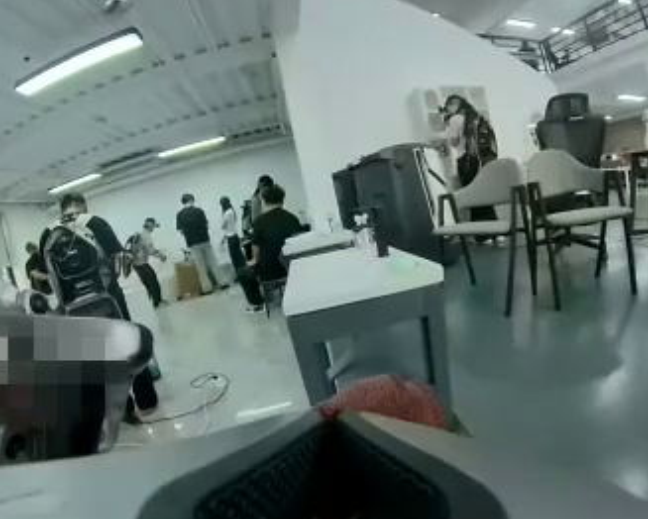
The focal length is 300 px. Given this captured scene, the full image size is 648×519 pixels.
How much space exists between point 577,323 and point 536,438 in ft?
2.44

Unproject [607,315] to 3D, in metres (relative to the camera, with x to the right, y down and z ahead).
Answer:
(1.294, 0.255, 1.036)

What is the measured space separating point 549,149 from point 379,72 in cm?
234.8

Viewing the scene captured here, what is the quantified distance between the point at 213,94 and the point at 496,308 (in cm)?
426.6

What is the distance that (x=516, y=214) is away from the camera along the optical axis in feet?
4.24

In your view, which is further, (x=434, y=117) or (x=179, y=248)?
(x=179, y=248)

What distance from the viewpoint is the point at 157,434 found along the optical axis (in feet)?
4.80

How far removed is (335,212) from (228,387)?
1.67 m

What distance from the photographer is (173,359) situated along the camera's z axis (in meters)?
2.49

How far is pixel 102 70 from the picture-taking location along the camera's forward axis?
2362 mm

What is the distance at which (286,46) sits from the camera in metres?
2.45

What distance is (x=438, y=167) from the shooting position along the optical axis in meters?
2.36

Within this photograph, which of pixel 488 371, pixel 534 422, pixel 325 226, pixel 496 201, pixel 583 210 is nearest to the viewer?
pixel 534 422

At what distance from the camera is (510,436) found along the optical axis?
0.67 metres

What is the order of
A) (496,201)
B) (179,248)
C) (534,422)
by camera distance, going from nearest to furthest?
(534,422)
(496,201)
(179,248)

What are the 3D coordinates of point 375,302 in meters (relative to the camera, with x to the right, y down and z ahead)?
(0.125, 0.103, 0.712)

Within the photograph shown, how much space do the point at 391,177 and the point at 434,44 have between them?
2598 mm

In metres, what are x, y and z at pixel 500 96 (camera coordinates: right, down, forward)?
(2.394, -2.258, 3.437)

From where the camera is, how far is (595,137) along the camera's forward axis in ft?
4.78

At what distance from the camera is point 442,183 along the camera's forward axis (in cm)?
234.3

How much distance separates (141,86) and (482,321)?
388.1cm

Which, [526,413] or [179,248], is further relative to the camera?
[179,248]

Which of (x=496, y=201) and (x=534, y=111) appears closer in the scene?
(x=496, y=201)
